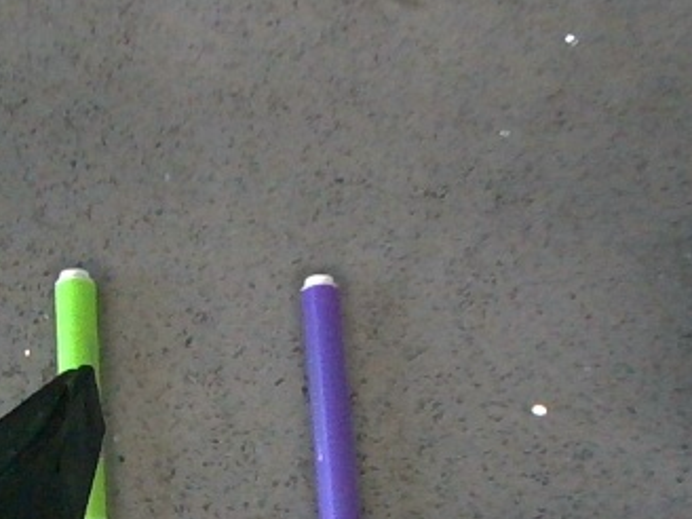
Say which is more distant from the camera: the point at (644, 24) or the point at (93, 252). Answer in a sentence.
In this photo, of the point at (644, 24) and the point at (93, 252), the more distant one is the point at (644, 24).
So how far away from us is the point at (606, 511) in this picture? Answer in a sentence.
Looking through the camera, the point at (606, 511) is about 33.2 centimeters away.
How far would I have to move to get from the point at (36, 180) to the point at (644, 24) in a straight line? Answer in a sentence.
The estimated distance from the point at (644, 24) to the point at (36, 180) is 30.8 centimeters.
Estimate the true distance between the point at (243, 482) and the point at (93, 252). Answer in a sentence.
The straight-line distance between the point at (243, 482) and the point at (93, 252) is 11.4 centimeters.
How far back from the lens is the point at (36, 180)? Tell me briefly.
The depth of the point at (36, 180) is 36.5 centimeters.
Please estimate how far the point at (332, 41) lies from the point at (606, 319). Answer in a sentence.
Measured in 3D, the distance from the point at (332, 41) to the point at (606, 319) is 18.4 centimeters.
